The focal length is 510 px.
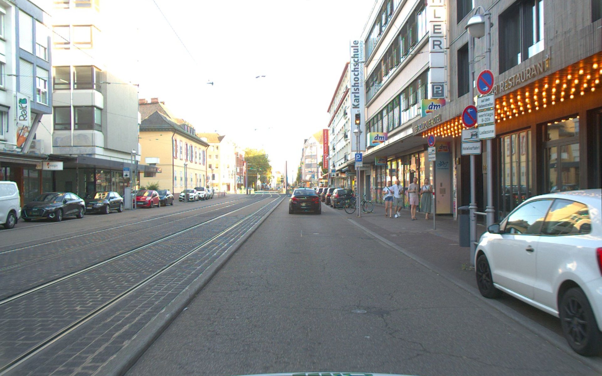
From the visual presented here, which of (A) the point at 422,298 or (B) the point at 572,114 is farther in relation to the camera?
(B) the point at 572,114

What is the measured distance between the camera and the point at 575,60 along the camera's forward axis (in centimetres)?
885

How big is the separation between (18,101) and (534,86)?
28703 mm

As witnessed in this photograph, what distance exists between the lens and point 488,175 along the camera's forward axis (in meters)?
17.9

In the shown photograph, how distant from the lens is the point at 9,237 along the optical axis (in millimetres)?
17964

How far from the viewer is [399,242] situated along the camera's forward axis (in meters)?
14.2

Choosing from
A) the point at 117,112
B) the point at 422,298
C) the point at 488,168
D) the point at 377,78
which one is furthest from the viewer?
the point at 117,112

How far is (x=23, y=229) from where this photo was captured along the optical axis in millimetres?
21918

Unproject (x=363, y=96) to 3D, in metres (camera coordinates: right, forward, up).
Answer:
(5.33, 47.17, 7.86)

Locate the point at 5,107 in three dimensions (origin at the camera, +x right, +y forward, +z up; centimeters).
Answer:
(-1722, 2903, 421)

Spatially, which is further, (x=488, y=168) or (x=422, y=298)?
(x=488, y=168)

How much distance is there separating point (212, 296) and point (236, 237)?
7.82 metres

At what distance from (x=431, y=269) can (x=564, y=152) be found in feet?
19.9

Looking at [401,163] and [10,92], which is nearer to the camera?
[10,92]

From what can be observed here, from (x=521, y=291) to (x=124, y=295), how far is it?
5.18 metres

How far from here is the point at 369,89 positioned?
45.3m

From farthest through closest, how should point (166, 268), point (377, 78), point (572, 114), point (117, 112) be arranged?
point (117, 112), point (377, 78), point (572, 114), point (166, 268)

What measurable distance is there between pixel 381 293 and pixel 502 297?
1.67 m

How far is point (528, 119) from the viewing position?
14.7 m

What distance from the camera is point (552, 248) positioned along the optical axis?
5260 millimetres

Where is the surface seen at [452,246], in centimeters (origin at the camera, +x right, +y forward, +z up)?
(368, 1268, -147)

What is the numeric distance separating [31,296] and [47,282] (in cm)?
106

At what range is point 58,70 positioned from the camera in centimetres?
4298
